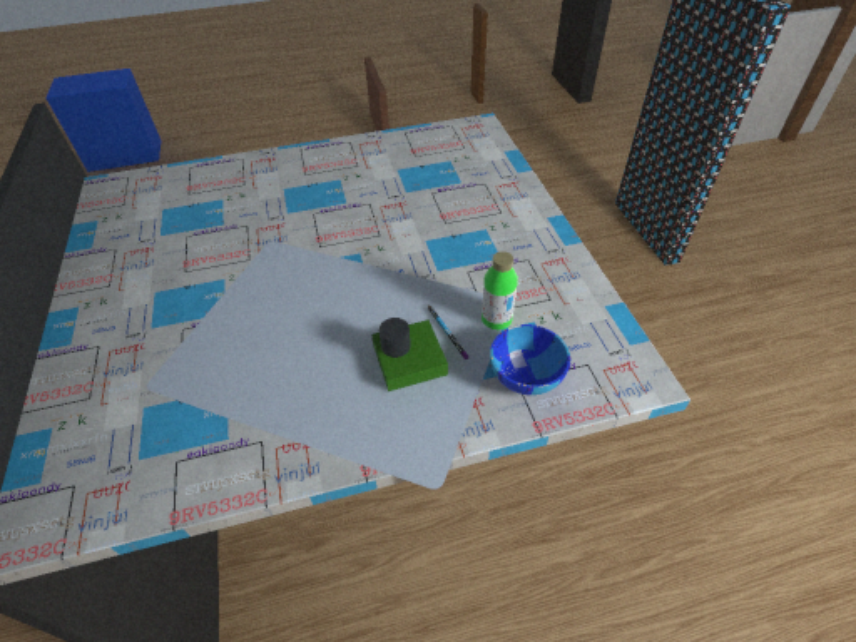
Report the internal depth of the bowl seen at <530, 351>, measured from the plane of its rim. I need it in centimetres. 4.5
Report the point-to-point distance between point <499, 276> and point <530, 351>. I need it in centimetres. 12.8
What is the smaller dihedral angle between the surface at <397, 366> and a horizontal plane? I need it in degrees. 1
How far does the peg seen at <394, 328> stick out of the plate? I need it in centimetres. 4.0
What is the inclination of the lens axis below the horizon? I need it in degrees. 49
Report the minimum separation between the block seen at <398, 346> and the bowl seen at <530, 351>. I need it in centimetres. 6.1
